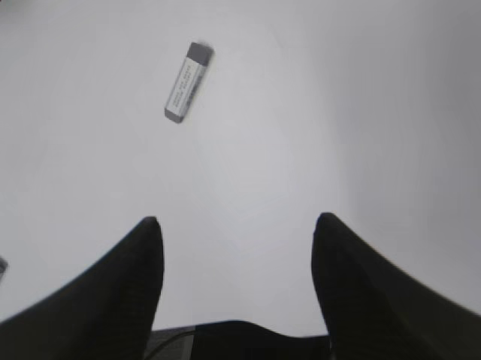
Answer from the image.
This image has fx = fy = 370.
Prompt: The gripper needs to line up with the eraser; what side-to-side move does that take? In centimeters, please.
Response: Approximately 2.7 cm to the left.

Prompt: How far must the end effector move forward until its tips are level with the eraser? In centimeters, please.
Response: Looks like 17.8 cm.

